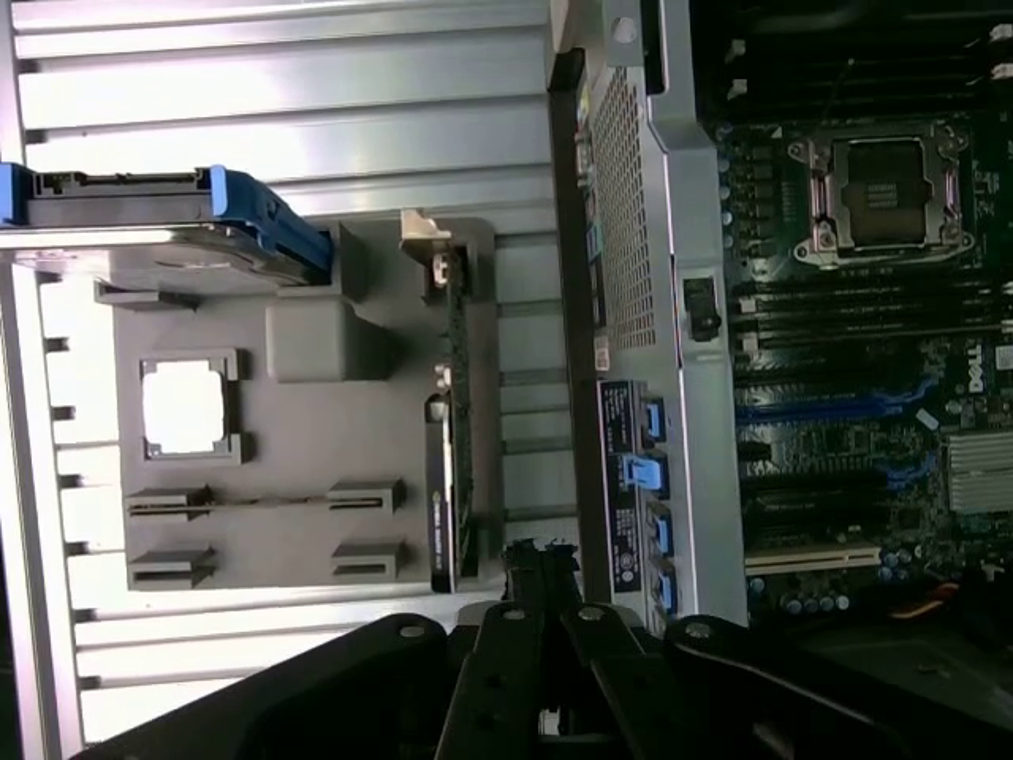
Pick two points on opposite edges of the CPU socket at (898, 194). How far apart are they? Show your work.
Actual span ≈ 8.3 cm
Edges: (809, 200), (957, 191)
Span in the image = √((957 - 809)² + (200 - 191)²) = 148 px
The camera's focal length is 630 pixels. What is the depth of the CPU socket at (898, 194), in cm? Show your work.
Depth = focal length × actual span / span in the image = 630 × 8.3 / 148 = 35.3 cm
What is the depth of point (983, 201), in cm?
34.1
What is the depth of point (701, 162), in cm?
19.0
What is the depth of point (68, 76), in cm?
35.4
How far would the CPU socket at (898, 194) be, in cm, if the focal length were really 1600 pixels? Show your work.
Depth = focal length × actual span / span in the image = 1600 × 8.3 / 148 = 89.7 cm
